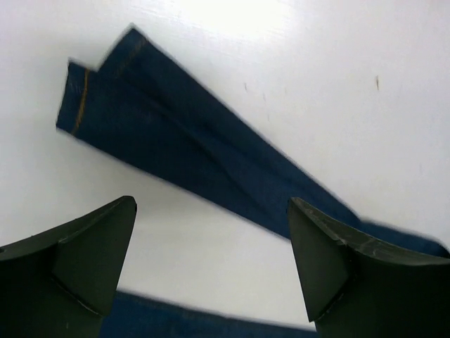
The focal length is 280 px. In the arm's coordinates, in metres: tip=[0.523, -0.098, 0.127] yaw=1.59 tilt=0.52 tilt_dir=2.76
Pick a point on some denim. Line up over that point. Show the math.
Denim: pixel (139, 109)
Going straight down, the gripper lands at: (188, 143)
Error right in the picture ≈ -0.039 m
Error up in the picture ≈ 0.031 m
Picture right, in the arm's axes = (cos(yaw), sin(yaw)) = (cos(1.59), sin(1.59)) = (-0.019, 1.000)
Picture up, in the arm's axes = (-sin(yaw), cos(yaw)) = (-1.000, -0.019)
Move = error right * picture right + error up * picture up = -0.039 * (-0.019, 1.000) + 0.031 * (-1.000, -0.019) = (-0.030, -0.040) m
Goal = tip + move = (0.523, -0.098) + (-0.030, -0.040) = (0.493, -0.138) m
Length of the move = sqrt((-0.030)^2 + (-0.040)^2) = 0.050 m
Lined up before moving (within 0.02 m)? 0.050 >= 0.02, so no
